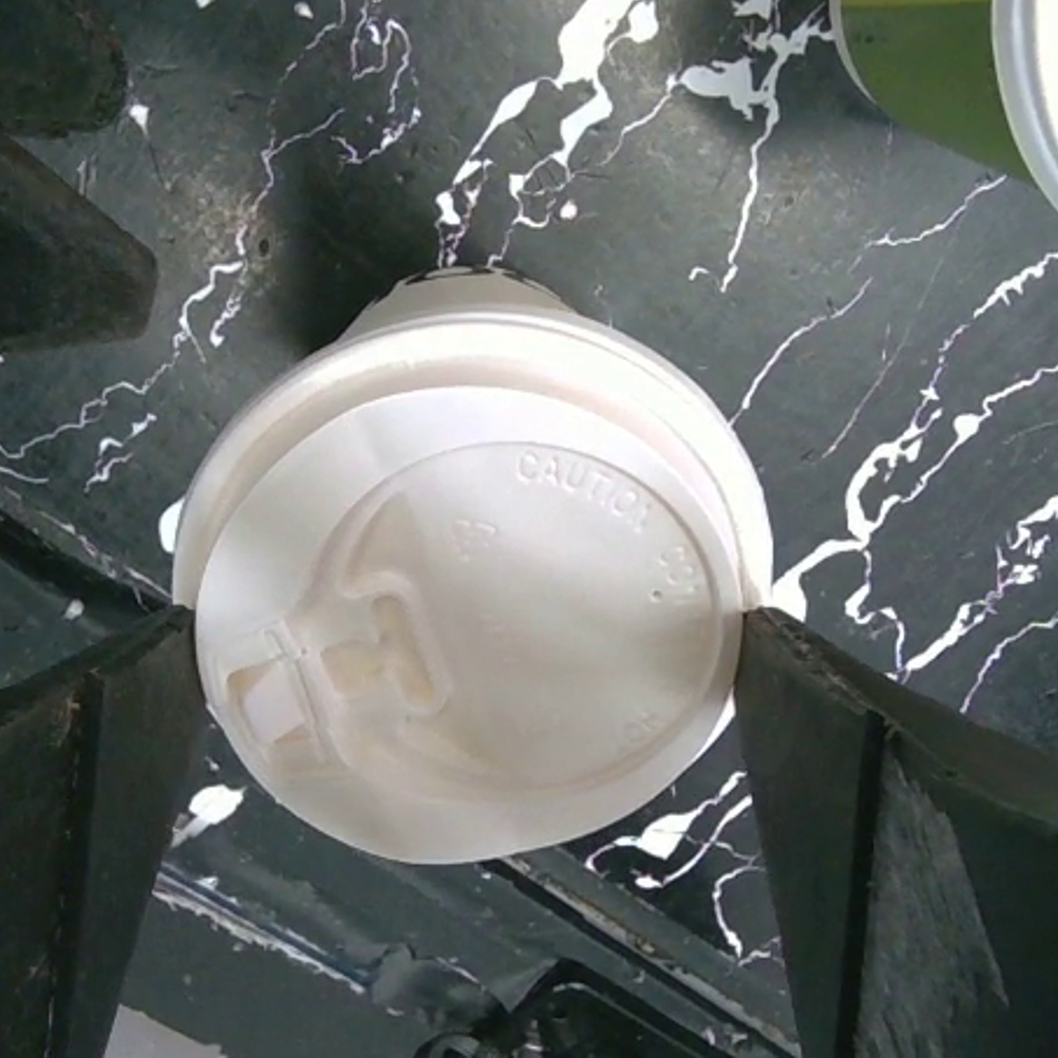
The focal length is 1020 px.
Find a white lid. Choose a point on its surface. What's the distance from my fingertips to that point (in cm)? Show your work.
Where the fingertips would meet: at (459, 628), depth ~ 14.9 cm
White lid: at (472, 550), depth ~ 13.6 cm
Ahead = object depth - fingertip depth = 13.6 - 14.9 = -1.3 cm
Right of the fingertips ~ 0.2 cm
Down from the fingertips ~ -1.2 cm
Distance = sqrt(ahead**2 + right**2 + down**2) = sqrt((-1.3)**2 + 0.2**2 + (-1.2)**2) = 1.8 cm
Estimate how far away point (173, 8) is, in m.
0.215
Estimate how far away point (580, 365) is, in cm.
13.2
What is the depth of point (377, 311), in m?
0.238
